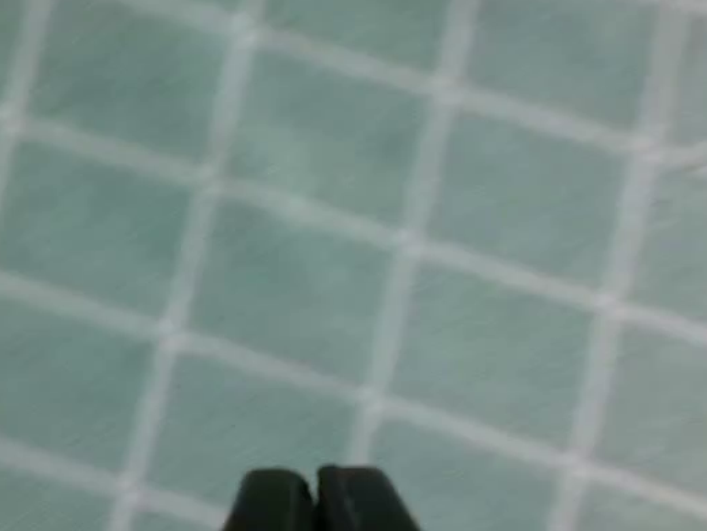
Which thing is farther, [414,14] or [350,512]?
[414,14]

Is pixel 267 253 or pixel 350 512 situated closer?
pixel 350 512

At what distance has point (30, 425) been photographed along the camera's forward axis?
0.292 metres

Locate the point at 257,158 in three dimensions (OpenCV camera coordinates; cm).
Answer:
(-2.3, -2.6, 29.6)

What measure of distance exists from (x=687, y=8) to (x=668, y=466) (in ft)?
0.362

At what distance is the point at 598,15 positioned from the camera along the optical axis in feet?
0.995

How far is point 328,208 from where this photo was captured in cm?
29.7

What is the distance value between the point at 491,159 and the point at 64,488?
5.09 inches

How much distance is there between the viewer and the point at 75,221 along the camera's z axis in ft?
0.959

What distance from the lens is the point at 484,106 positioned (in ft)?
0.986

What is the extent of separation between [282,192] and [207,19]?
0.045 metres

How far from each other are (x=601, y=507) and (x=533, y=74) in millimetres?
105

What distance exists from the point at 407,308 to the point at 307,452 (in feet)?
0.138

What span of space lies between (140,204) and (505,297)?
0.091 meters

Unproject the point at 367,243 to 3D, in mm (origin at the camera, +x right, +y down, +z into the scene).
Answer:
(3, -5, 298)

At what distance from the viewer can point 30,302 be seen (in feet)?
0.958

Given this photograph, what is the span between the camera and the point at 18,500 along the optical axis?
29.2cm

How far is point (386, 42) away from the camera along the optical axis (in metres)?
0.299

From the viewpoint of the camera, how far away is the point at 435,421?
0.979 ft

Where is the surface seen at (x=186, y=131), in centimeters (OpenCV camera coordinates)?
(-4.0, -3.2, 29.4)

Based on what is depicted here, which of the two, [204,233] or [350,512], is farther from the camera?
[204,233]
